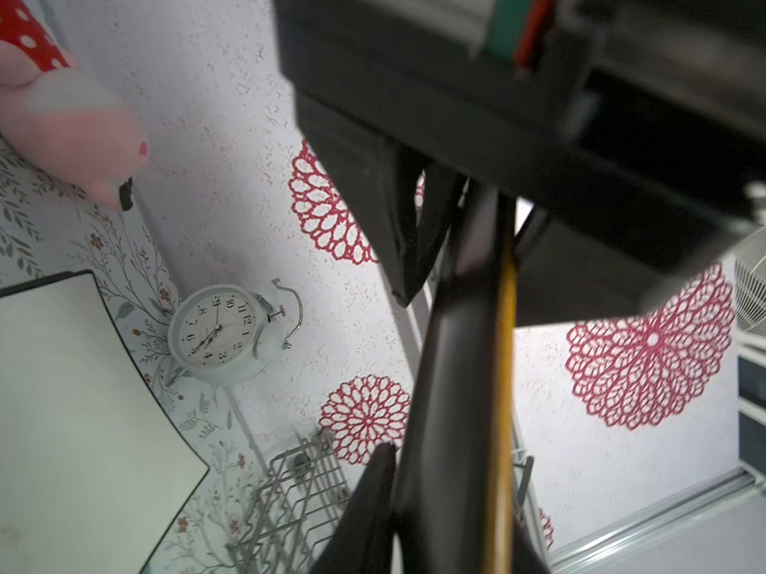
1. Should an alarm that triggers when the white alarm clock at x=215, y=335 is left of the gripper in the camera view stay silent?
No.
2. For a vector drawn from the white alarm clock at x=215, y=335 to the pink plush toy at x=60, y=111 in image coordinates, does its horizontal component point right or left?
Left.
3. A rope from the camera is just long enough to reach the pink plush toy at x=60, y=111. Would it reach the white alarm clock at x=215, y=335 too?
No.
4. From the camera's view, which way should the gripper move to get away from the pink plush toy at x=60, y=111: left or right?
Right.
